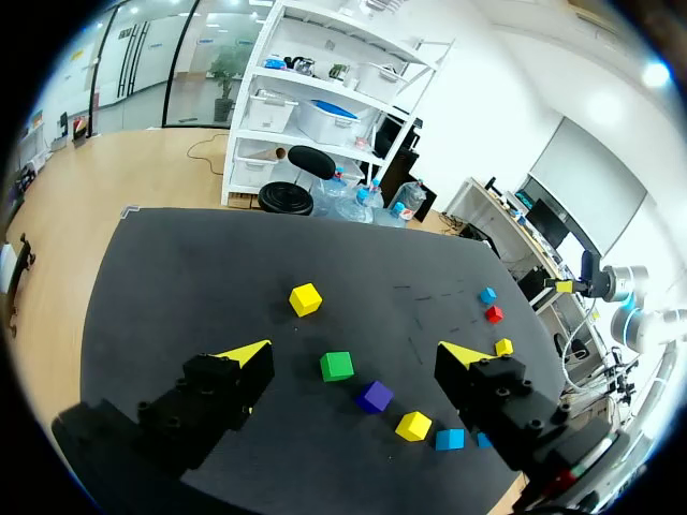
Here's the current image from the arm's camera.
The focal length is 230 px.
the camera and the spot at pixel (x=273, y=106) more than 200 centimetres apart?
no
